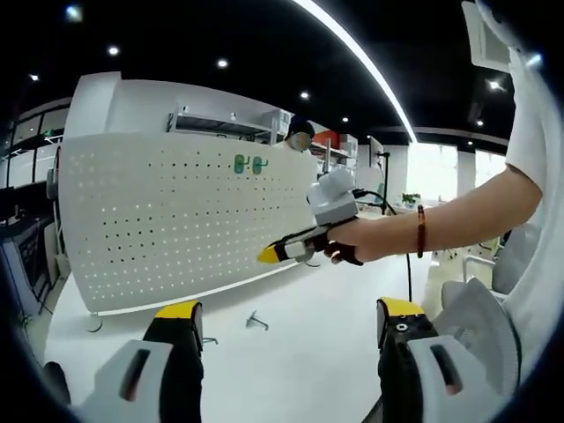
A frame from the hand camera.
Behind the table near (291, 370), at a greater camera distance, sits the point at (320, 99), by 322.8 cm.
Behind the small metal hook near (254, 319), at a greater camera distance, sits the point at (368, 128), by 437.1 cm.
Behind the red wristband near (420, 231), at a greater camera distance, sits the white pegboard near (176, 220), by 14.1 cm.
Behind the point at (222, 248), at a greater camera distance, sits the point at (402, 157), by 426.4 cm.
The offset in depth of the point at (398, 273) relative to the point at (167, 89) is -131.7 cm.
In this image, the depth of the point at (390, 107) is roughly 324.1 cm.
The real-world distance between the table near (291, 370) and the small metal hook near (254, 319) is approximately 14.3 cm.
